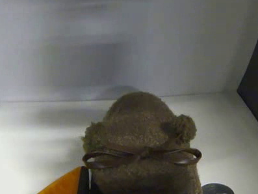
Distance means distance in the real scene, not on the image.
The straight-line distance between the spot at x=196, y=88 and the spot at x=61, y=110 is 17.2 cm.
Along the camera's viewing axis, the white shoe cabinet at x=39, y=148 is 19.2 cm out.
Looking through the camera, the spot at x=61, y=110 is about 23.9 cm away.
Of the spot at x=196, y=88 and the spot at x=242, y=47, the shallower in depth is the spot at x=242, y=47.
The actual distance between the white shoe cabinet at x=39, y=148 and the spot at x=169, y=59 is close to 17.2 cm.
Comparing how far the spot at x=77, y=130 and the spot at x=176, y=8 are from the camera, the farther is the spot at x=77, y=130.
